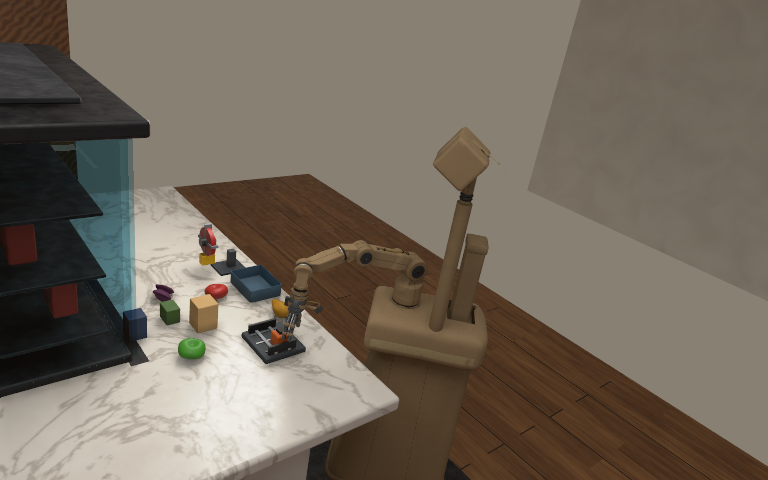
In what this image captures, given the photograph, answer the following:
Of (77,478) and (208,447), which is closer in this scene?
(77,478)

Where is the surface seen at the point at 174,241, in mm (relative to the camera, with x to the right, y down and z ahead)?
(-945, 7, 2626)

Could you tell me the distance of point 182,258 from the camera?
2.500 metres

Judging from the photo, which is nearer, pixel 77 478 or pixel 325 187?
pixel 77 478

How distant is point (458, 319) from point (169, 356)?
1.021m

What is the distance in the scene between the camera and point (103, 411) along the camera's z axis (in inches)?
65.06

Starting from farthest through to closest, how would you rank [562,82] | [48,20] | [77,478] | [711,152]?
[562,82]
[711,152]
[48,20]
[77,478]

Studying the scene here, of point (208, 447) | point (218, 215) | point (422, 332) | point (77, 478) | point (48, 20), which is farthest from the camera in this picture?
point (218, 215)

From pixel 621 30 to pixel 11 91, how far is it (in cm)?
609.5

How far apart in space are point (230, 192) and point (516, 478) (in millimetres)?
3935

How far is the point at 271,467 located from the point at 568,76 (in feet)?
19.815

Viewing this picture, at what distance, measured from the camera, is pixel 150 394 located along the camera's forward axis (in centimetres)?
174.2

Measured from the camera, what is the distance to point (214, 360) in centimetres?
193.0

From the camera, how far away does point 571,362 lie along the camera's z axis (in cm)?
402.1

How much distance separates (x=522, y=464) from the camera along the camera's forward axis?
307.5cm

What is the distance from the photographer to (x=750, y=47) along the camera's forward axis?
527.7 centimetres

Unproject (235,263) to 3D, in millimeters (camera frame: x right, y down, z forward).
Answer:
(-634, 100, 2485)

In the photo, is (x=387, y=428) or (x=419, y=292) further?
(x=387, y=428)

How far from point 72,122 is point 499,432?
2696 millimetres

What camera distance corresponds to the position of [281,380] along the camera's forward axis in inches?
74.55

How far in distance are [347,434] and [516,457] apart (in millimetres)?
1189

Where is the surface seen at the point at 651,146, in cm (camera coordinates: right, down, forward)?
(280.4, -98.0, 610.1)

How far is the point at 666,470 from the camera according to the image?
3.209m
